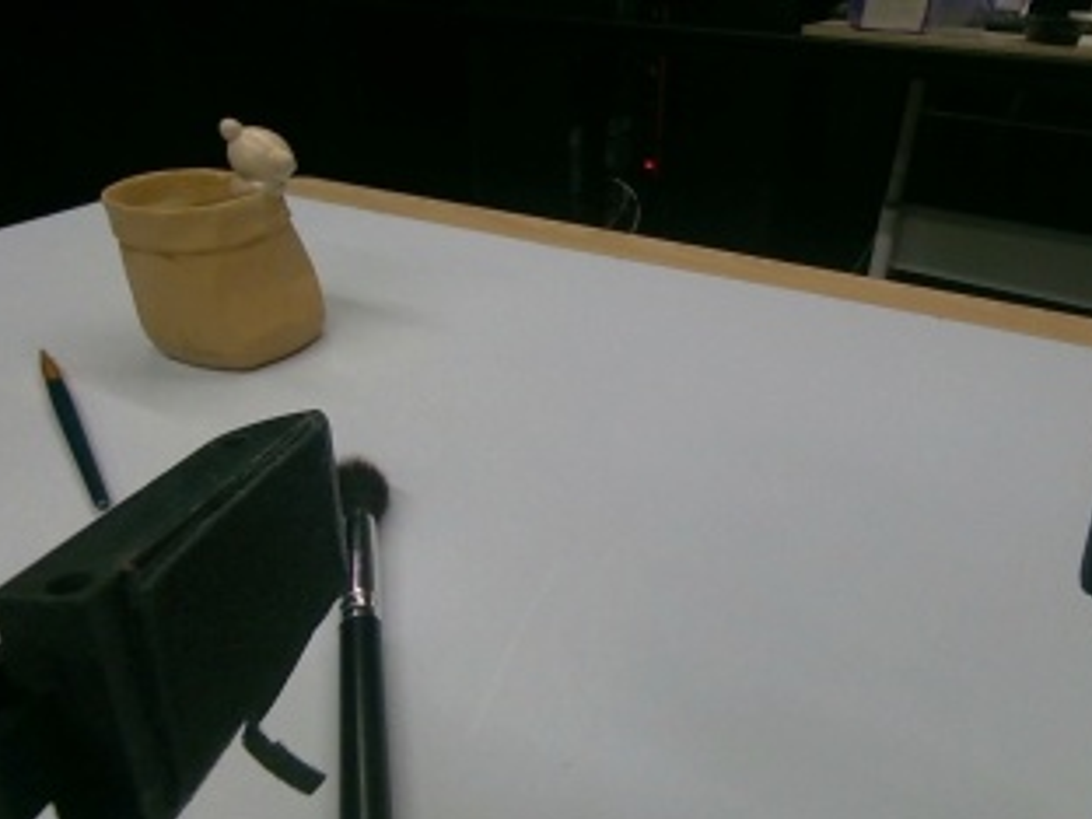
Q1. To get the makeup brush at pixel 358,481 over to the pencil at pixel 61,393, would it have to go right or left in the image?
A1. left

Q2. Is the cup at pixel 222,271 skinnier than 4 cm?
A2. no

Q3. Assuming the makeup brush at pixel 358,481 stays put, should the cup at pixel 222,271 be carried down or up in the picture to reach it?
A3. down

Q4. How should the cup at pixel 222,271 be displaced, using the camera's left/right, up/down and forward/back directions, so that it sits where the pencil at pixel 61,393 is? Report lengths in cm. Use signs: + is right and down and forward.
A4. [-6.6, +5.5, -0.8]

